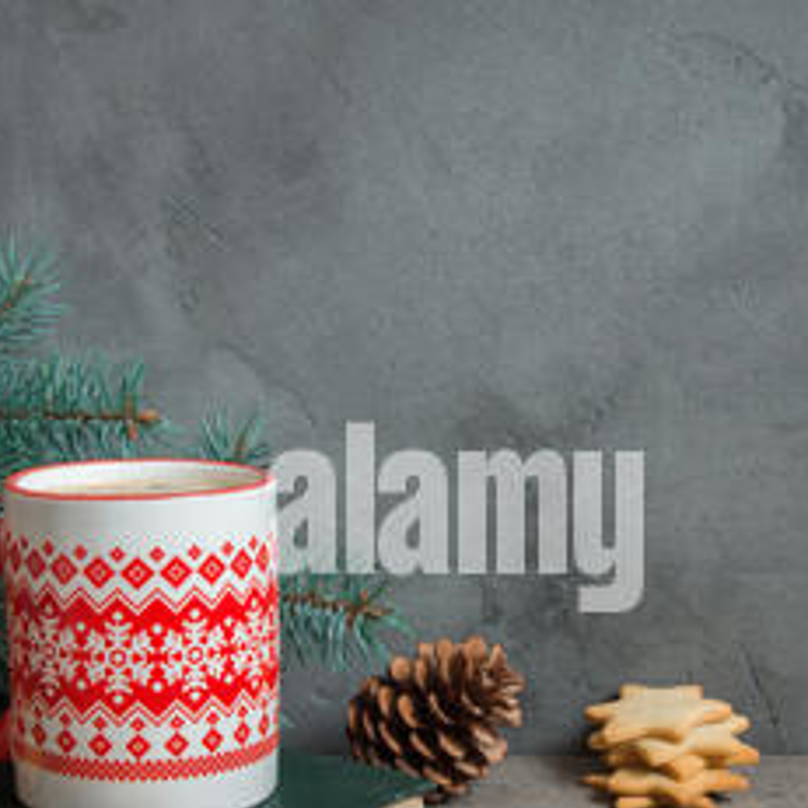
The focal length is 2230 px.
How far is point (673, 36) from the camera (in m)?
0.772
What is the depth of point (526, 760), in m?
0.806
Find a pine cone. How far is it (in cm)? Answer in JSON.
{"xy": [438, 715], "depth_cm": 74.6}
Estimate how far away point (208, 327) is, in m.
0.782
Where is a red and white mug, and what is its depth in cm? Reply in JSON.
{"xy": [120, 638], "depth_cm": 63.3}
